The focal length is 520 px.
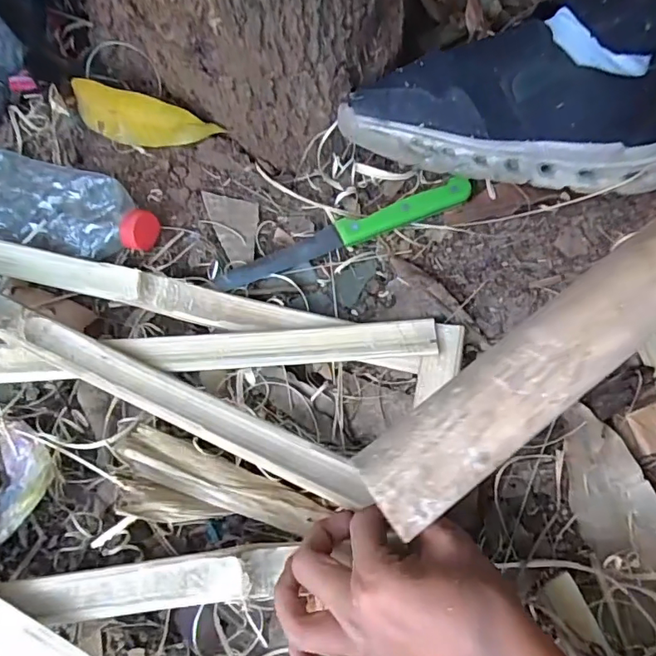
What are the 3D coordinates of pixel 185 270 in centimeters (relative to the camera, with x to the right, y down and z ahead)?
(-11.7, -4.7, 42.6)

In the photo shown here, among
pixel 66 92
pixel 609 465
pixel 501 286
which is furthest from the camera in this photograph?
pixel 66 92

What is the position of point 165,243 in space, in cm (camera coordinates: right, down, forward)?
(-13.7, -7.1, 43.6)

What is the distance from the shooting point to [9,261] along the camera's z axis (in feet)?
1.36

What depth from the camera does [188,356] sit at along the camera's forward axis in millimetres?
373

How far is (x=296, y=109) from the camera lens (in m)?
0.39

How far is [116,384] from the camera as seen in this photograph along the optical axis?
354mm

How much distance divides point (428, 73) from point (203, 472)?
32.0cm

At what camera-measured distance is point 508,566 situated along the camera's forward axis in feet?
1.11

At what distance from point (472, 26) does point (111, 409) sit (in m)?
0.43

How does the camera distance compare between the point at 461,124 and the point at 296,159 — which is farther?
the point at 296,159

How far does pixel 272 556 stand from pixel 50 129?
421mm

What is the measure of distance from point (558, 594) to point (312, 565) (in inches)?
5.77

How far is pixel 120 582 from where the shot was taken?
317 millimetres

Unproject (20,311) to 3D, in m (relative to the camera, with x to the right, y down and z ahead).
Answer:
(-0.222, -0.012, 0.373)

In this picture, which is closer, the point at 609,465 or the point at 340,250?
the point at 609,465

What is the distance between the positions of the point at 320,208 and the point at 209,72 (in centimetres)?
13.3

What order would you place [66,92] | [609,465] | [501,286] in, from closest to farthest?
[609,465], [501,286], [66,92]

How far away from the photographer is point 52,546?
13.93 inches

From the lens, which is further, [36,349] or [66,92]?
[66,92]

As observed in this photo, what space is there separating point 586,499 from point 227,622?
24.3cm

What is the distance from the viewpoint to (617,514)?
13.07 inches

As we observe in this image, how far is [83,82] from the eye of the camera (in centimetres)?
43.9
